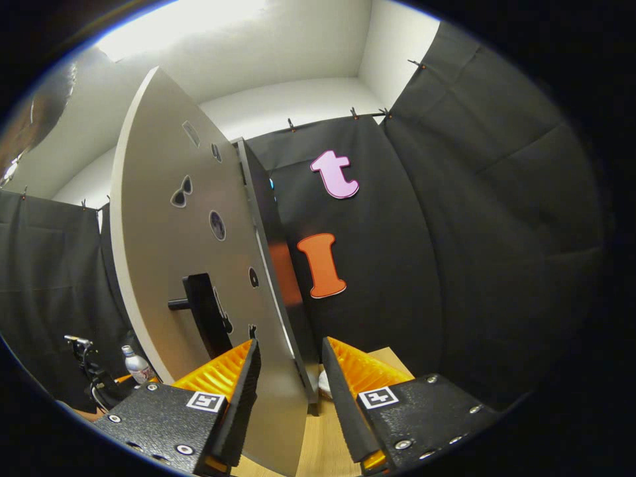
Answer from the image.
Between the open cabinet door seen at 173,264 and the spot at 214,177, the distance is 19.9cm.
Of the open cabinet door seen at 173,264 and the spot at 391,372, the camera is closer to the spot at 391,372.
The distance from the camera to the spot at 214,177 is 28.2cm.
